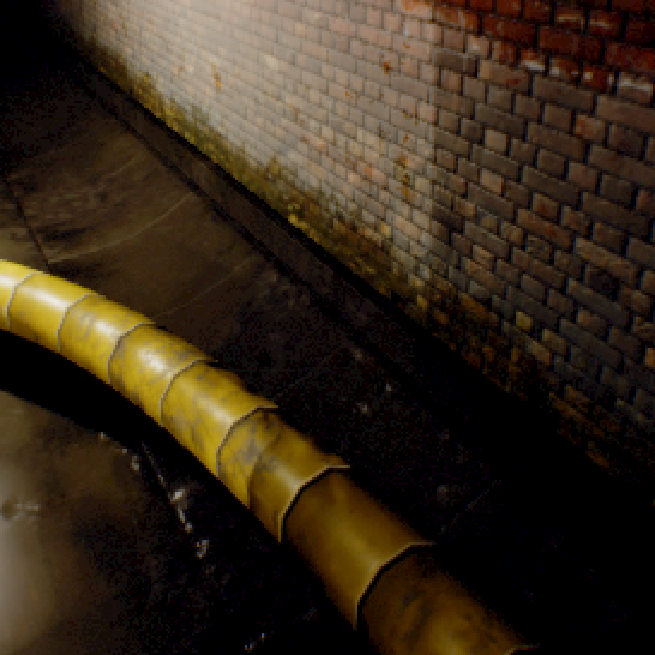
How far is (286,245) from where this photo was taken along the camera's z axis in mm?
5165

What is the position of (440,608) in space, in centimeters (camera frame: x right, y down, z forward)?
(35, 91, 271)

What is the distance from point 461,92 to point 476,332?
3.73 feet

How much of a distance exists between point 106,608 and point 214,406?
1002mm

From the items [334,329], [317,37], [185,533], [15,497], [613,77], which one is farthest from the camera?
[334,329]

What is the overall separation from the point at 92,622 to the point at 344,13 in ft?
10.5

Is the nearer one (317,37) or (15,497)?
(15,497)

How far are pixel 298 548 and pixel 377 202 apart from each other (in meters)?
1.94

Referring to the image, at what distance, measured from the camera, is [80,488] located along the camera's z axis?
408 cm

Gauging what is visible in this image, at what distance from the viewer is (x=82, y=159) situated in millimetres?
7643

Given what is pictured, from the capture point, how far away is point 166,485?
395 centimetres

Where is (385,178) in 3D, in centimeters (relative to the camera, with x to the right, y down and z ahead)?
(29, -81, 410)

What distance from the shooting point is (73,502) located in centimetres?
399

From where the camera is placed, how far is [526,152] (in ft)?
10.3

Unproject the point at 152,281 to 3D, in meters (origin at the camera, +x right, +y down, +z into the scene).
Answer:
(-1.32, -0.35, 5.59)

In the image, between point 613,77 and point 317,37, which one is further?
point 317,37

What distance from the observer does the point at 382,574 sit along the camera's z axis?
283 cm

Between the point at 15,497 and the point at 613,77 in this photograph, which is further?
the point at 15,497

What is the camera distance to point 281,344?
471 centimetres

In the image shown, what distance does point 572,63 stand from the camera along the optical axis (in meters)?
2.81

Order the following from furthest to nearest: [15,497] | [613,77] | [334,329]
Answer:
[334,329] > [15,497] > [613,77]

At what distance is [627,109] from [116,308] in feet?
9.07

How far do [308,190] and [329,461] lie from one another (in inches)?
85.7
